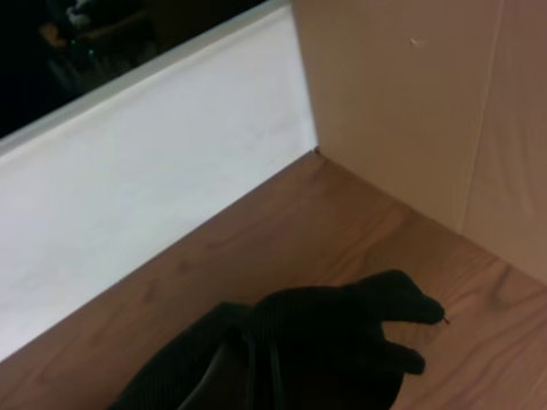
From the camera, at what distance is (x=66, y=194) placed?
66.6 cm

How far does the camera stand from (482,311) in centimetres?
61.8

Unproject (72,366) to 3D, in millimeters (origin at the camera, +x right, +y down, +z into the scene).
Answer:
(-395, 317, 710)

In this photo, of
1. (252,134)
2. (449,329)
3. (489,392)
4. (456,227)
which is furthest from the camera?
(252,134)

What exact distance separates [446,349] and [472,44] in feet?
1.473

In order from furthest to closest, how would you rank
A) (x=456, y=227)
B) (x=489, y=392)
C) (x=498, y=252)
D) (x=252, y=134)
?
(x=252, y=134), (x=456, y=227), (x=498, y=252), (x=489, y=392)

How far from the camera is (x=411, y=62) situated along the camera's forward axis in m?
0.577

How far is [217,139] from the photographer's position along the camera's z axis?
0.797 meters

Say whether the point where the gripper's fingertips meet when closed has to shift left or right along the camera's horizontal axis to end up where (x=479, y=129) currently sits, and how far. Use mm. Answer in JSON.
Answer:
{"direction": "right", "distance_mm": 307}

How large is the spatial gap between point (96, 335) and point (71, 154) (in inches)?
14.80

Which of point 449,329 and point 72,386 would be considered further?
point 72,386

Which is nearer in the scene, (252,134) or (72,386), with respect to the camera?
(72,386)

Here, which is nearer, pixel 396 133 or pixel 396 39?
pixel 396 39

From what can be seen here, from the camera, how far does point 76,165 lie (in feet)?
2.139

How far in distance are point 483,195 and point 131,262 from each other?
71.5 cm

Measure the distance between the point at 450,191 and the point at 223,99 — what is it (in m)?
0.472

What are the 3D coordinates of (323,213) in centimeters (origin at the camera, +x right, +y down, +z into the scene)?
(11.1, 1.9, 84.2)

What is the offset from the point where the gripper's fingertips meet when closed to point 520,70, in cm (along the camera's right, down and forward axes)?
(30.4, -19.9, 36.1)

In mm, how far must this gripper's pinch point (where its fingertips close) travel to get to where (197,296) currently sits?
701

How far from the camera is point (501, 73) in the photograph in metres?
0.475

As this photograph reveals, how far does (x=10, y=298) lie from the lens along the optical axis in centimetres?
69.8

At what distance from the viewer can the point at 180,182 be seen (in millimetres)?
800

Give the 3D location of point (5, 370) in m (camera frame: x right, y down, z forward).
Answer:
(-0.552, 0.341, 0.737)

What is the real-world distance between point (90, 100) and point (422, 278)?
670 mm

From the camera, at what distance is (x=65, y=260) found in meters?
0.727

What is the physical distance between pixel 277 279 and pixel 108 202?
0.370 meters

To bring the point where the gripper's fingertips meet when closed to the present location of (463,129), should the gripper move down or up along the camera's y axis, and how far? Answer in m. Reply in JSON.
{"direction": "up", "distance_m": 0.151}
